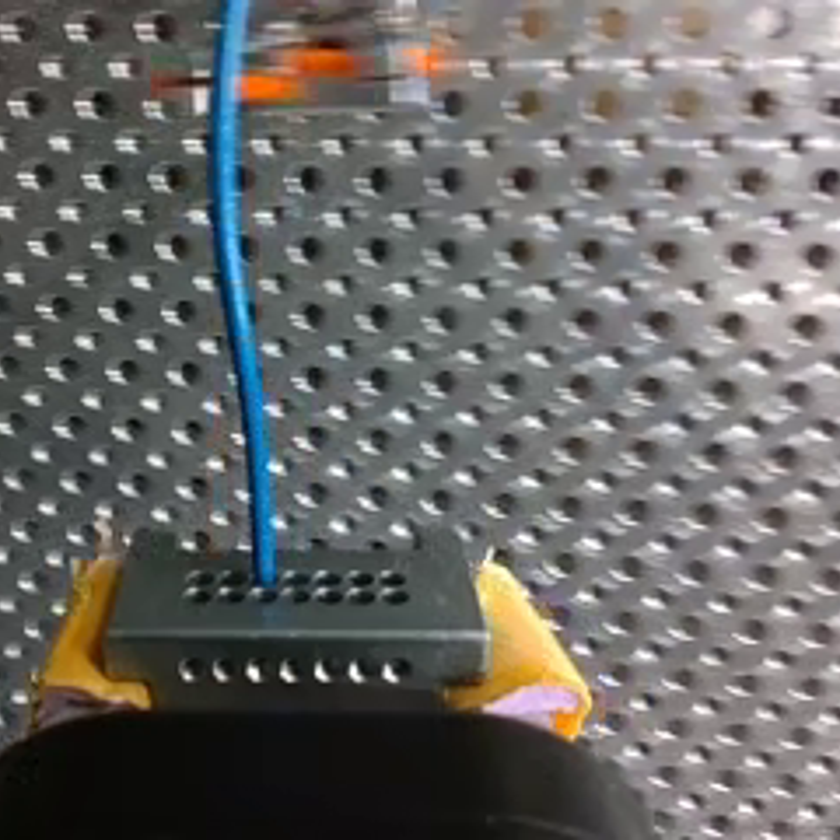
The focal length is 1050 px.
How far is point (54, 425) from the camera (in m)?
0.34
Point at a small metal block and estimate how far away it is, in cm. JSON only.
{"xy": [365, 621], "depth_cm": 11.2}
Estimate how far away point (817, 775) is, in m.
0.36
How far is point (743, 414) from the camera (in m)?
0.31
